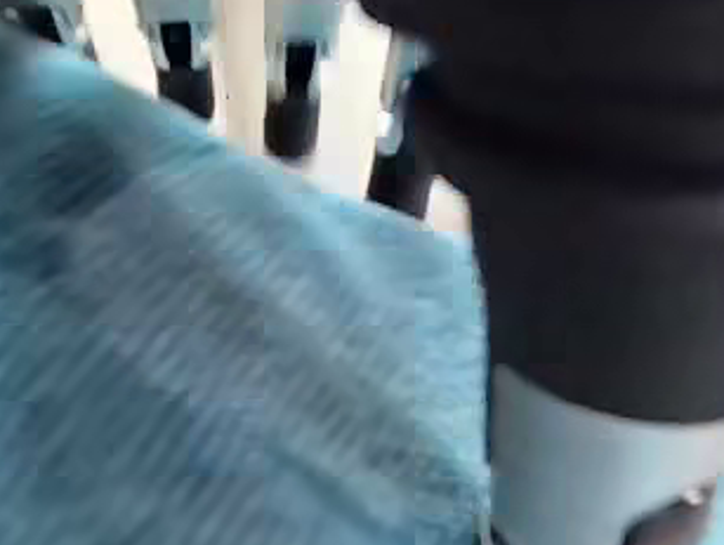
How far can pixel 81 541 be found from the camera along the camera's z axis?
98 millimetres

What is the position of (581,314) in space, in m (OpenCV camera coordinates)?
(0.019, 0.004, 0.064)

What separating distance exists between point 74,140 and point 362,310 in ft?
0.207

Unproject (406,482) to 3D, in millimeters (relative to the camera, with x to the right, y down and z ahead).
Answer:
(7, 34, 113)

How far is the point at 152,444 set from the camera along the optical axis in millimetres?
108

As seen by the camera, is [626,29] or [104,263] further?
[104,263]

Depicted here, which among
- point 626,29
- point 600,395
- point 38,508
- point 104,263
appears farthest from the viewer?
point 104,263

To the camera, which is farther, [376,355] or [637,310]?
[376,355]

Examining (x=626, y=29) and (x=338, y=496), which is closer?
(x=626, y=29)

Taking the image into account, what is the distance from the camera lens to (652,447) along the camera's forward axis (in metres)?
0.072

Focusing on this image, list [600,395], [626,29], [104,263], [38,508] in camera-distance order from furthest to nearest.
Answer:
[104,263] → [38,508] → [600,395] → [626,29]

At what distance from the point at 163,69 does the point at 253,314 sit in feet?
0.263

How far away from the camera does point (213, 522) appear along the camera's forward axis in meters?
0.103

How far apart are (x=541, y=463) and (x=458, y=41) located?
0.047 metres

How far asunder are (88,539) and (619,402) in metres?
0.075

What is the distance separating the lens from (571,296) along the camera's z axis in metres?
0.063

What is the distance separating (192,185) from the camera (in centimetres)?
13.3

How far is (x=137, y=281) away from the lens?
123 mm

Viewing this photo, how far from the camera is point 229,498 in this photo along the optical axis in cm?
10.5

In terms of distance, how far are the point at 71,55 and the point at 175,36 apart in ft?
0.105

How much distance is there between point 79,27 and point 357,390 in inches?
3.82

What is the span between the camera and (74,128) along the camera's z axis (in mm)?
132

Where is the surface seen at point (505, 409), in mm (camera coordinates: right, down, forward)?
(15, 15, 80)
